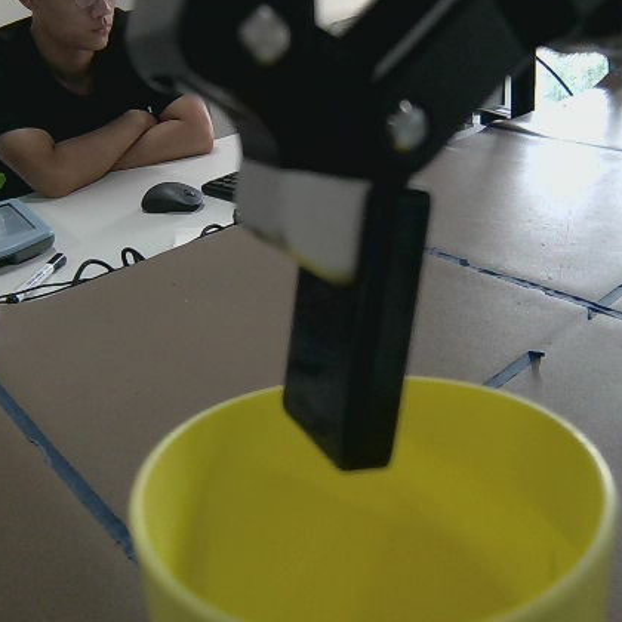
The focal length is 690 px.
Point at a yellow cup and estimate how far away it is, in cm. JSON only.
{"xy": [487, 517], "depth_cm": 11.7}
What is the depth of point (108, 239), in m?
1.05
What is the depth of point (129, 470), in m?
0.44
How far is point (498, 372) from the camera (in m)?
0.50
